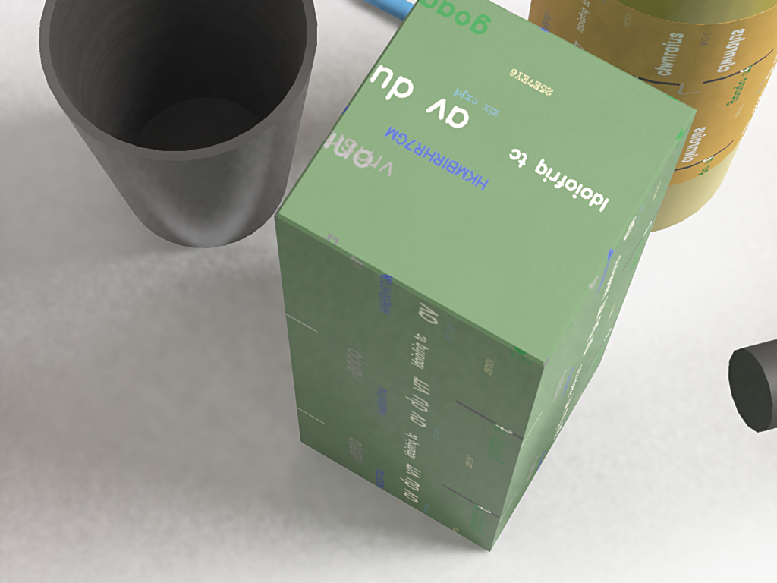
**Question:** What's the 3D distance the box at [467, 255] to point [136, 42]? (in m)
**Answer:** 0.218m.

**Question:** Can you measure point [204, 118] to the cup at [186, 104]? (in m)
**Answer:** 0.008m.

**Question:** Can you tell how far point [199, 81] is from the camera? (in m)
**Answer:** 0.642m.

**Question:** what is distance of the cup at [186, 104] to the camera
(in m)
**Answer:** 0.650m.

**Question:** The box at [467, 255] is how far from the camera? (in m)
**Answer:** 0.428m.

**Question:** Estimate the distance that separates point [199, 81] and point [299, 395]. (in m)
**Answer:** 0.134m.

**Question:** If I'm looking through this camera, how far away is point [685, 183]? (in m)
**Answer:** 0.605m.

